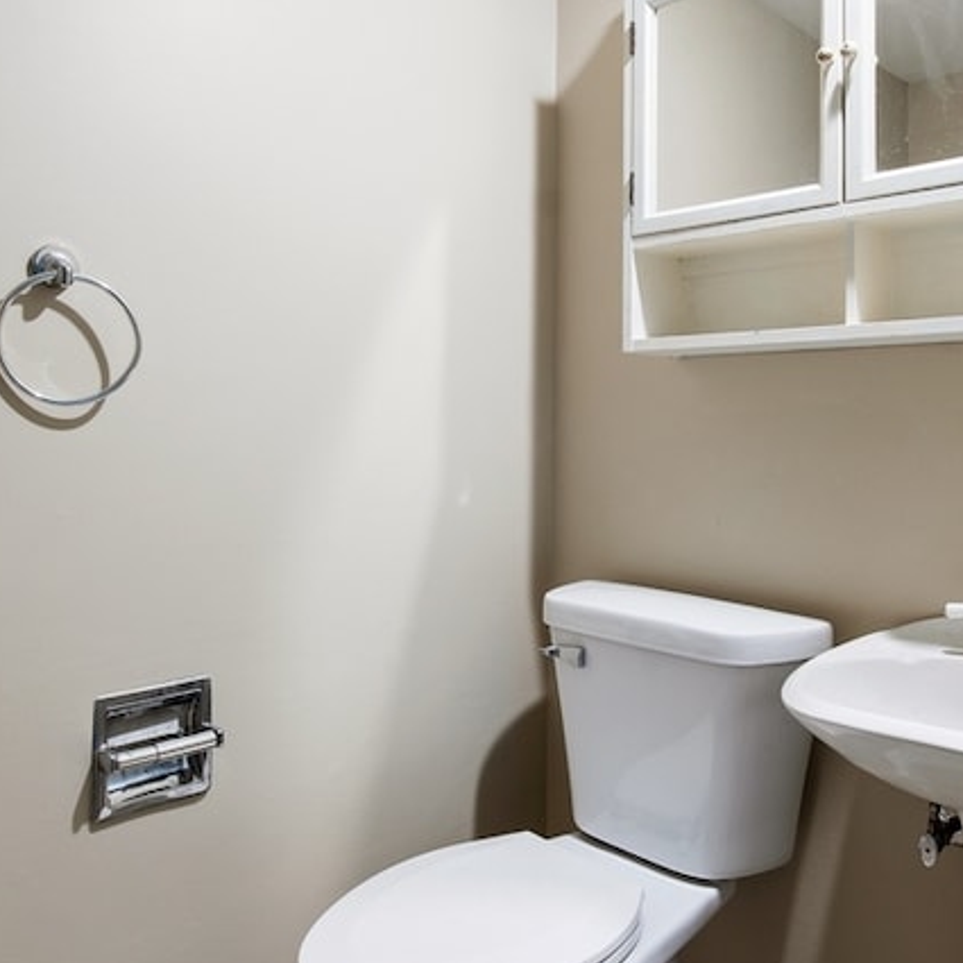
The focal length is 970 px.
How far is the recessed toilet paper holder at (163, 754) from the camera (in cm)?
137.3
